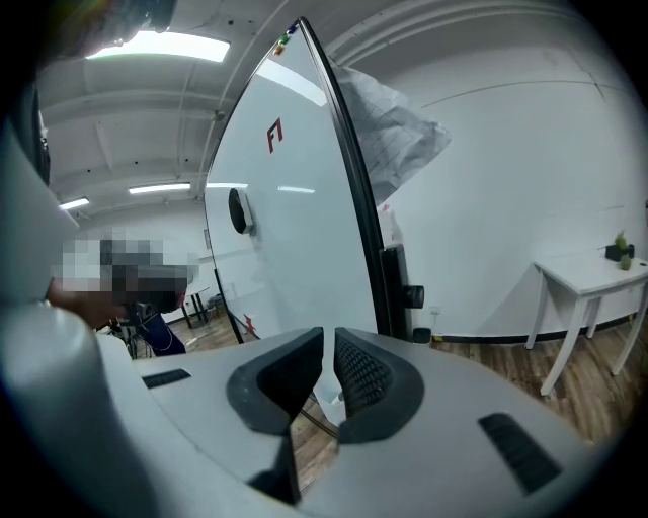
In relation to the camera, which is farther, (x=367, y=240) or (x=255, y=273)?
(x=255, y=273)

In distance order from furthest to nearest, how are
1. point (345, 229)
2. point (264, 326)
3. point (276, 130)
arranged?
point (264, 326) → point (276, 130) → point (345, 229)

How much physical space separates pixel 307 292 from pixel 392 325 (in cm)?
15.6

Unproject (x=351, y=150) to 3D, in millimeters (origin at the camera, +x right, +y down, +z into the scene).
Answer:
(29, -122, 155)

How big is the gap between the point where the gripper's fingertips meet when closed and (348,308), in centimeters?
11.1

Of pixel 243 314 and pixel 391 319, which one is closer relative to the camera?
pixel 391 319

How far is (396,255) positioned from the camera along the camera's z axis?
0.142 metres

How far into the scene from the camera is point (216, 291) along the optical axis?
309.3 centimetres

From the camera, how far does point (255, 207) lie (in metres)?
0.339

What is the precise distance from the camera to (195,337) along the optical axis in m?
2.171

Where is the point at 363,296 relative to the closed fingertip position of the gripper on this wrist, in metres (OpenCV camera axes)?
(0.054, 0.000, 0.081)

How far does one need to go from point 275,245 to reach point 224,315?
150.47 inches

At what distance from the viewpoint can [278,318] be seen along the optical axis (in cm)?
37.7

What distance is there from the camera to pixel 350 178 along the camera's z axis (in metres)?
0.165

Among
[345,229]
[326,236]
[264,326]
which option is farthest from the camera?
[264,326]

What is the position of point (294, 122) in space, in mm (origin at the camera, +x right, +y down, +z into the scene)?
(-55, -222, 205)

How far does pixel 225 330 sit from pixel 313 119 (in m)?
3.352

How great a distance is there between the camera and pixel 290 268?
11.33 inches

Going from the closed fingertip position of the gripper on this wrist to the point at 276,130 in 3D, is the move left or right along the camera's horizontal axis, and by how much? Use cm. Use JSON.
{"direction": "left", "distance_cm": 8.9}

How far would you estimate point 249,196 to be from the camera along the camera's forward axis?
0.352 meters

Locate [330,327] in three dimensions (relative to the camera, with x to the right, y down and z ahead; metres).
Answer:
(0.006, 0.122, 0.244)

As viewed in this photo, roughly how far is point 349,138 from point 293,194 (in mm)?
126

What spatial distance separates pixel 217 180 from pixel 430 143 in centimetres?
81.2

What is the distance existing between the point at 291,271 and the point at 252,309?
0.364 meters

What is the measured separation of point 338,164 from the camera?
0.172 metres

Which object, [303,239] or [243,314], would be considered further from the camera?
[243,314]

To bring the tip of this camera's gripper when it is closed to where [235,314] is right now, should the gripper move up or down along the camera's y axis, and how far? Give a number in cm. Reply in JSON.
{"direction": "down", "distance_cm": 31.1}
